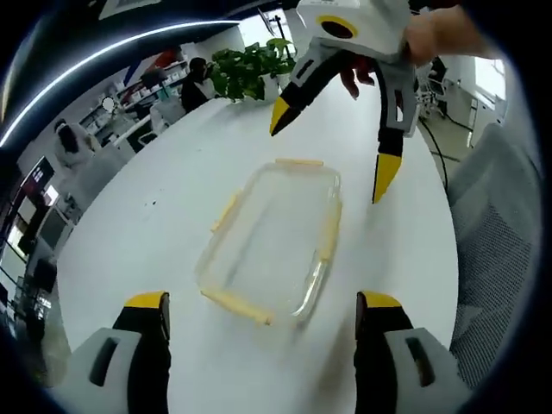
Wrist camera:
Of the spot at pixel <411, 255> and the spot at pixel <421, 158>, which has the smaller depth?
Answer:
The spot at pixel <411, 255>.
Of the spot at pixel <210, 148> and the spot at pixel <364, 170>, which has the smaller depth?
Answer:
The spot at pixel <364, 170>.
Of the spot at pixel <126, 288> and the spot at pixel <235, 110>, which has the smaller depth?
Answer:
The spot at pixel <126, 288>.
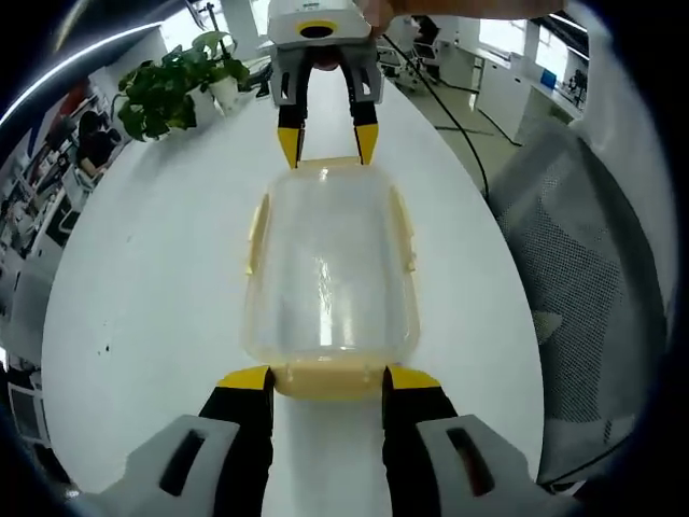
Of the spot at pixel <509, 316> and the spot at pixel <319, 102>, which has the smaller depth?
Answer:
The spot at pixel <509, 316>.
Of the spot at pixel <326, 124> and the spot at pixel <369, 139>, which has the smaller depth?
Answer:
The spot at pixel <369, 139>.
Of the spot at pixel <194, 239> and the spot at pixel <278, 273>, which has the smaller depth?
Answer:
The spot at pixel <278, 273>.
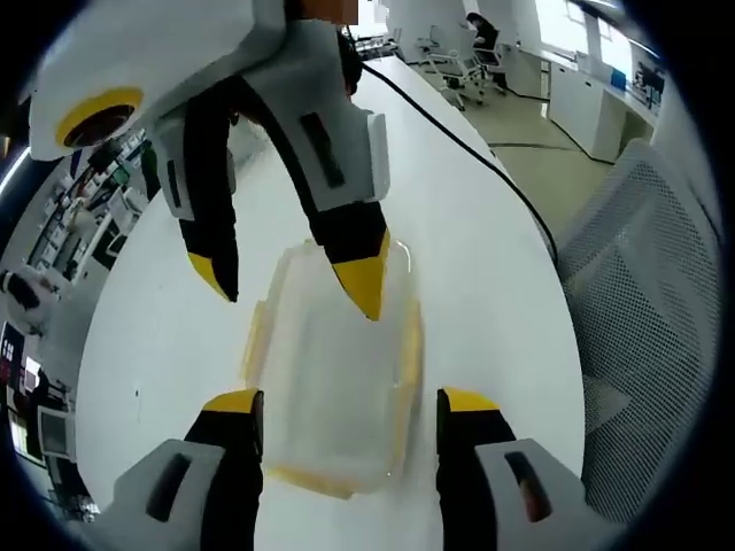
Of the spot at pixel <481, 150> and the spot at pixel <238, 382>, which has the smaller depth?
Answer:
The spot at pixel <238, 382>.
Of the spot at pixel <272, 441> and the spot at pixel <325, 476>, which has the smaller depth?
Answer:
The spot at pixel <325, 476>.
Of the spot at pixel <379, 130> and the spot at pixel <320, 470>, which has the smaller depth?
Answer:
The spot at pixel <379, 130>.
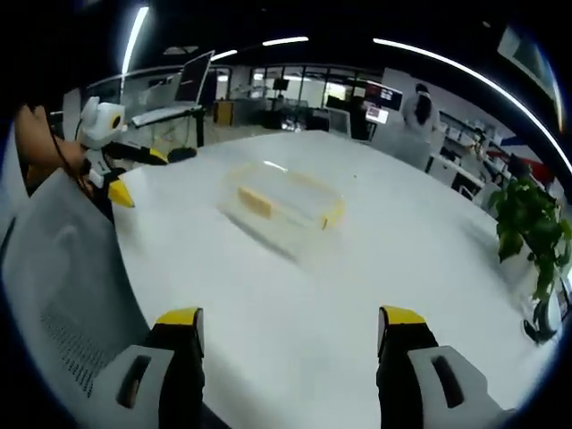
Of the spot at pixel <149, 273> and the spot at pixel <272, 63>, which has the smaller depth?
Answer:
The spot at pixel <149, 273>.
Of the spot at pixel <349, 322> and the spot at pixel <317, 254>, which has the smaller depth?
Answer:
The spot at pixel <349, 322>.
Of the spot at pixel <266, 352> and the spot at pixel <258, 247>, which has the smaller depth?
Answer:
The spot at pixel <266, 352>.
